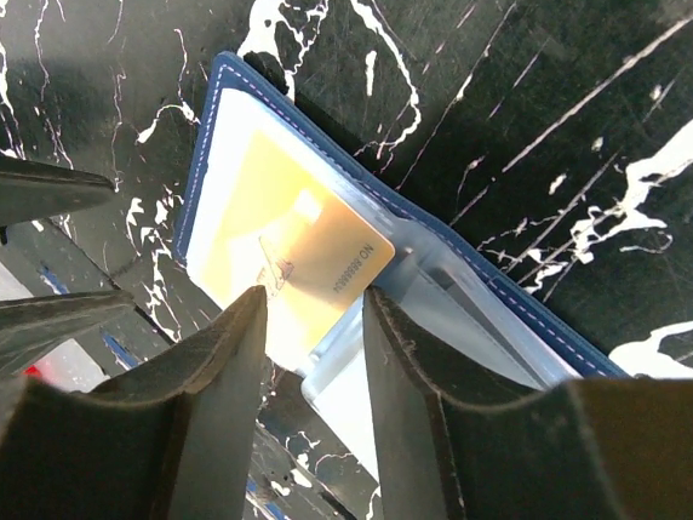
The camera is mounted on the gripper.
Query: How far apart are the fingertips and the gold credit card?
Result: 2.1cm.
